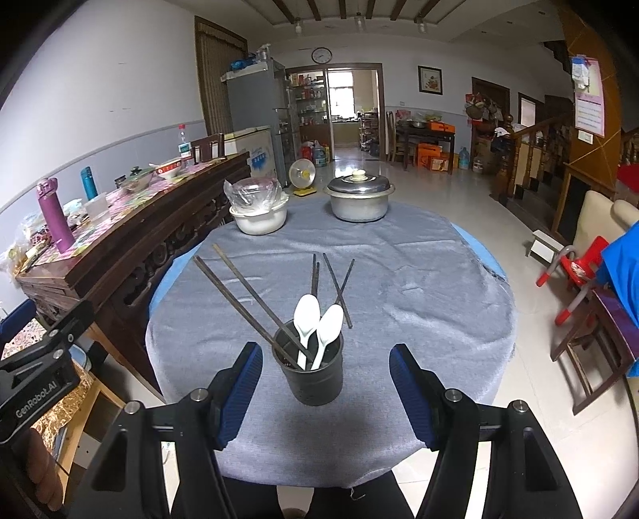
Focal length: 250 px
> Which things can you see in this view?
There is a round table with a grey cloth, a lidded pot, a white bowl with a plastic bag, a dark cup, white spoons, chopsticks, a carved wooden sideboard, bottles, a fridge, a wall clock, a framed picture, a staircase and a small stool.
> Please report the distance between the lens and the grey cloth located at column 399, row 280. I need it in m.
Approximately 0.50 m
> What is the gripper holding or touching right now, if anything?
Nothing
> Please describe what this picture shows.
A pair of black grippers with blue-tipped fingers faces a round table covered in a grey cloth, with a pot, a bowl, chopsticks and a dark cup holding white spoons on it, in a tiled room with wooden furniture and a staircase.
